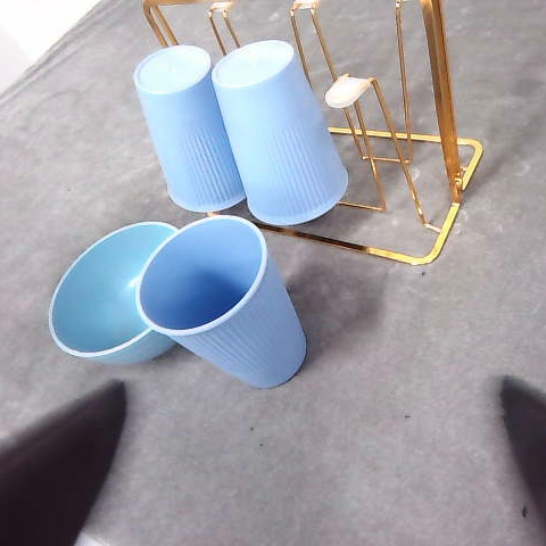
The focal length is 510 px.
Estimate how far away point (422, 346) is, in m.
0.339
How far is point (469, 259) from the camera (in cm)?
36.5
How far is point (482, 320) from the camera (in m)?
0.336
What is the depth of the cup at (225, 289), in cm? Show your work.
Physical size ≈ 11.2 cm
Edges: (157, 249), (304, 336)
Apparent size = sqrt((304 - 157)^2 + (336 - 249)^2) = 171 px
Distance from the camera = focal length * physical size / apparent size = 510 * 11.2 / 171 = 33.4 cm
